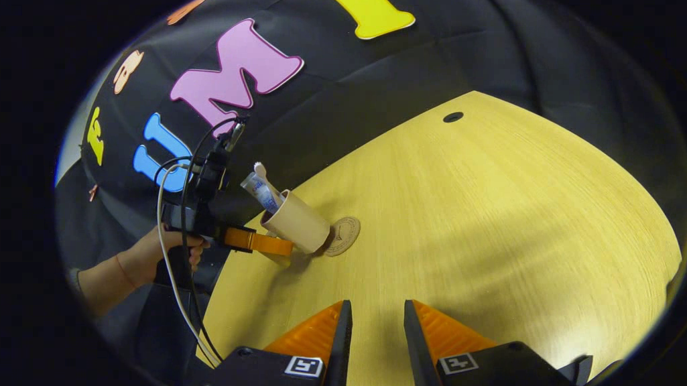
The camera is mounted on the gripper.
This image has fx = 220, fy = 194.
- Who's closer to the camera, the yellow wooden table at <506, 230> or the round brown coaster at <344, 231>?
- The yellow wooden table
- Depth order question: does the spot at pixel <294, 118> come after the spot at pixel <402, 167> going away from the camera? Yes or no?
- Yes
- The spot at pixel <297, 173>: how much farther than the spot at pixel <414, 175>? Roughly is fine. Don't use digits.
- Thirty-six centimetres
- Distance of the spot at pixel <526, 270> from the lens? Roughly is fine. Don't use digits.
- Thirteen centimetres
